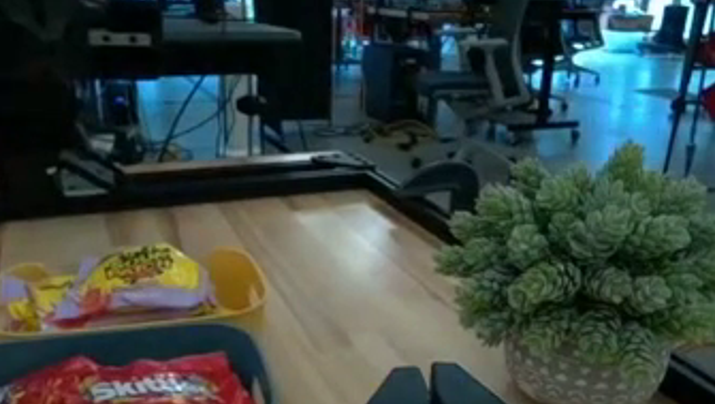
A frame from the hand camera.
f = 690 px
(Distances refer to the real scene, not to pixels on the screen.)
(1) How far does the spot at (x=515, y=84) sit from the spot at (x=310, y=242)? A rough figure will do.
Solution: Roughly 3475 mm.
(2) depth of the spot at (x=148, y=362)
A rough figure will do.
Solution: Roughly 329 mm.
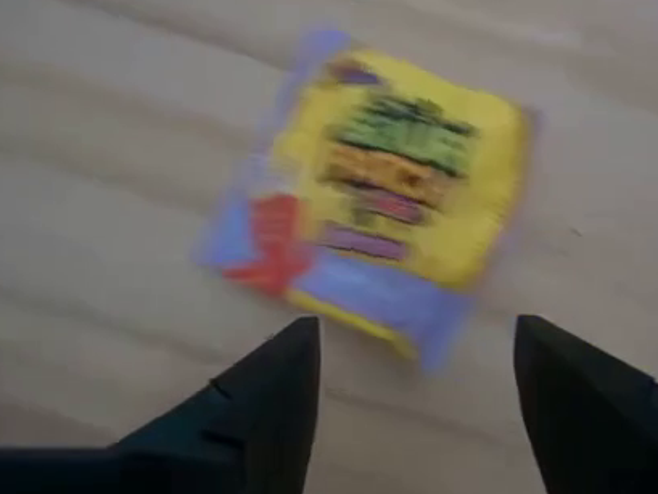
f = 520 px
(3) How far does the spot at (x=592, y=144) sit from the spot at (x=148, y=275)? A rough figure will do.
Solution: Roughly 140 mm.
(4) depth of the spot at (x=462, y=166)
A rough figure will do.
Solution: Roughly 143 mm.
